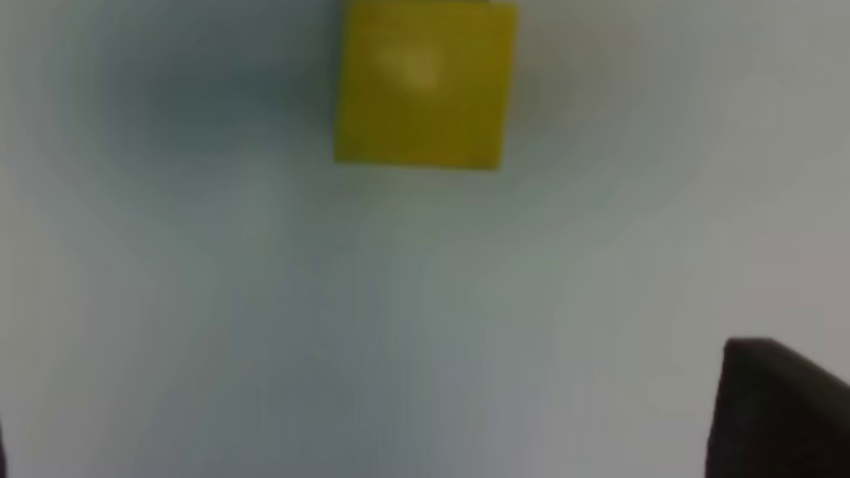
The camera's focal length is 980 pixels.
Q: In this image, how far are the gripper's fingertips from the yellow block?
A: 11.0cm
